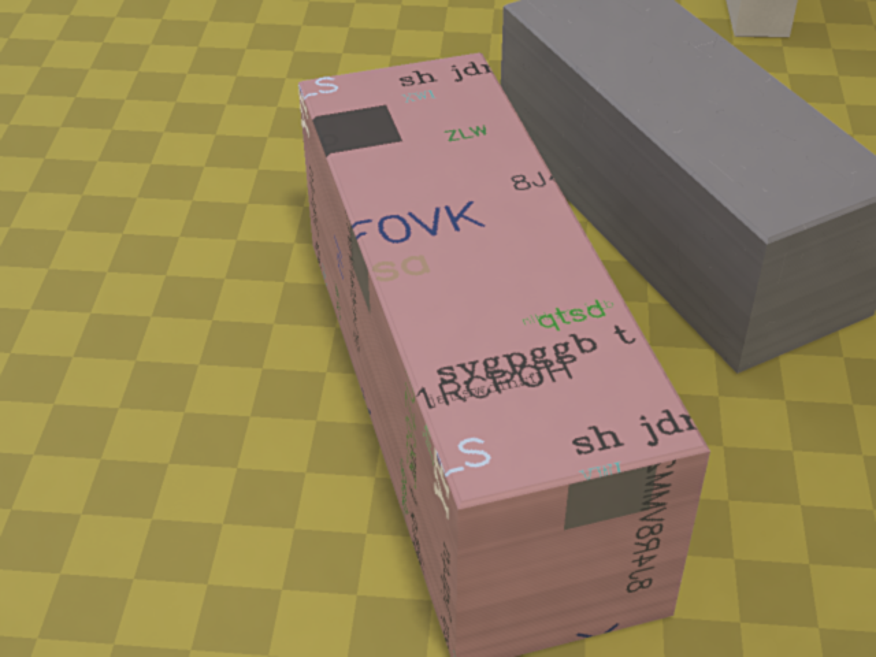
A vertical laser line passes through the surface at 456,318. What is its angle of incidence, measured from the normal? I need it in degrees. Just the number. 0
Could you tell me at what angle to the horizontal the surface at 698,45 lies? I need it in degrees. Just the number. 0
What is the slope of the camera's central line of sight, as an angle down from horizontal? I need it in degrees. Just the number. 44
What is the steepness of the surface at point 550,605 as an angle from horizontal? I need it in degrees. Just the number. 90
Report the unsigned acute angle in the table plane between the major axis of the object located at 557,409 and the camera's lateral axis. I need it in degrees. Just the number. 74
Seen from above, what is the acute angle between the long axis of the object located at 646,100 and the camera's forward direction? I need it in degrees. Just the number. 28
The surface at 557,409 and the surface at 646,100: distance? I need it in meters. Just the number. 0.103
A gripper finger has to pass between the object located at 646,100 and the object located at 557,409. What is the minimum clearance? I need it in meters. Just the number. 0.022
